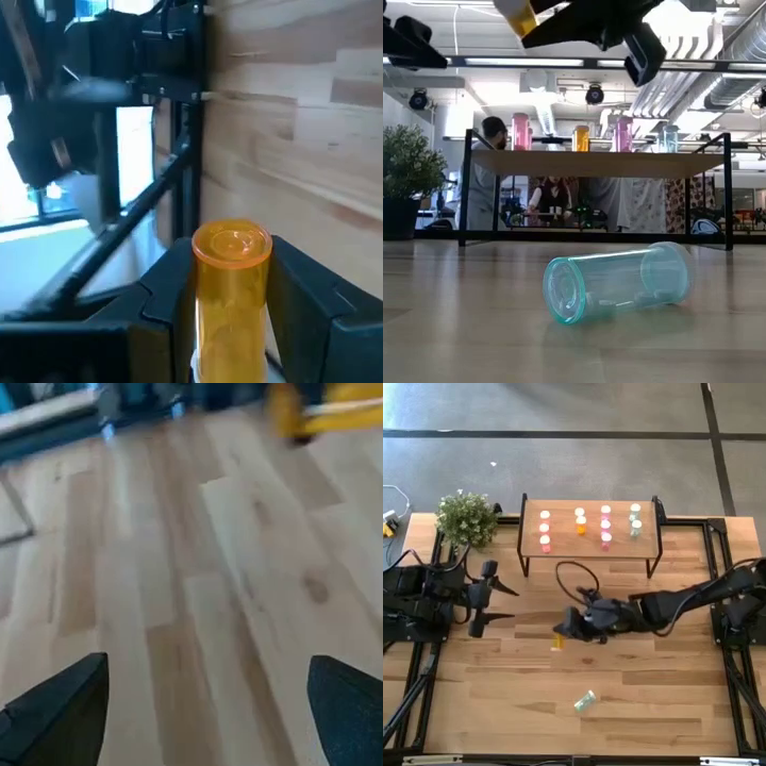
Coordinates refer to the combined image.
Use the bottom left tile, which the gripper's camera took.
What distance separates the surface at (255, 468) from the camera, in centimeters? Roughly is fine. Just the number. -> 52
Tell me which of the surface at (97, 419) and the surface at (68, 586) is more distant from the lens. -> surface at (97, 419)
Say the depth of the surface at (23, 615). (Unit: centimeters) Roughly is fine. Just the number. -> 43
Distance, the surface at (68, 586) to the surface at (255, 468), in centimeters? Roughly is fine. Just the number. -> 25
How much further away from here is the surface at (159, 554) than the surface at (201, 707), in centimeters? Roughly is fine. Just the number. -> 13
